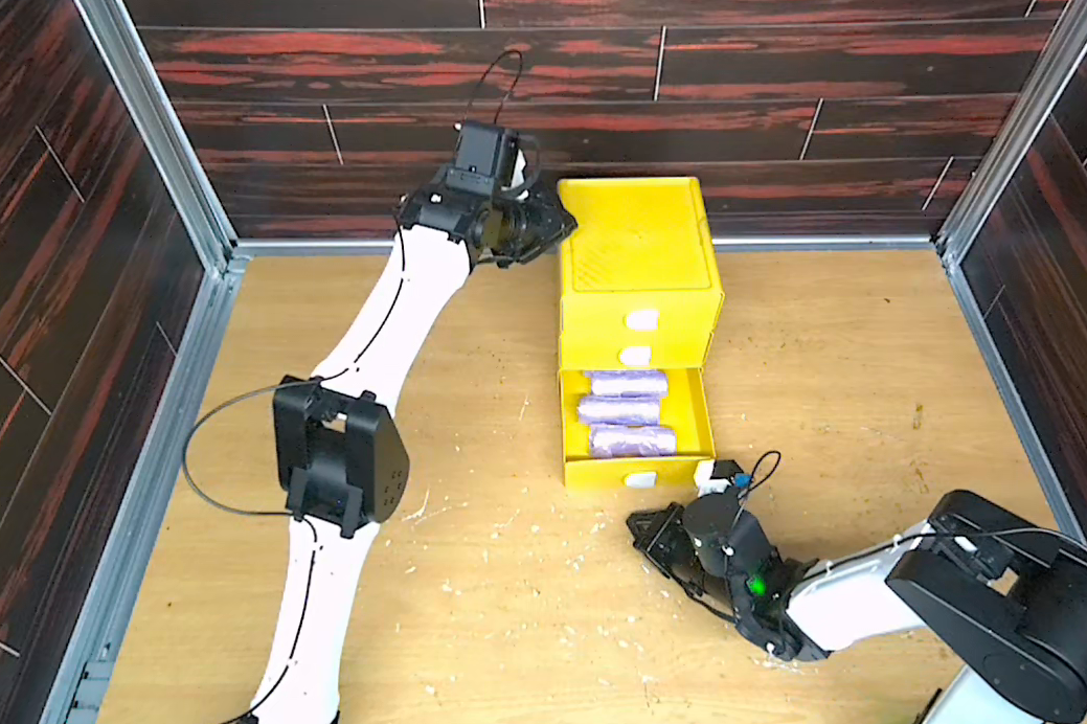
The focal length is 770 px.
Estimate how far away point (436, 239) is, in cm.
68.9
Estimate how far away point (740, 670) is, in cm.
83.6
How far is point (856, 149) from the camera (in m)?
1.116
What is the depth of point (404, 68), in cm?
99.9
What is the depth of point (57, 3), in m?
0.877
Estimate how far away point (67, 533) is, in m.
0.892
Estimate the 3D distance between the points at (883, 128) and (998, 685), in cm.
80.9
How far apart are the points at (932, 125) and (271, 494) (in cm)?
99.3
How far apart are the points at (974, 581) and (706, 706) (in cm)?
41.3
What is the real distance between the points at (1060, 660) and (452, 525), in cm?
64.6
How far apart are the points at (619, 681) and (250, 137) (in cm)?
87.9
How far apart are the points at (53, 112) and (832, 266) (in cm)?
107.5
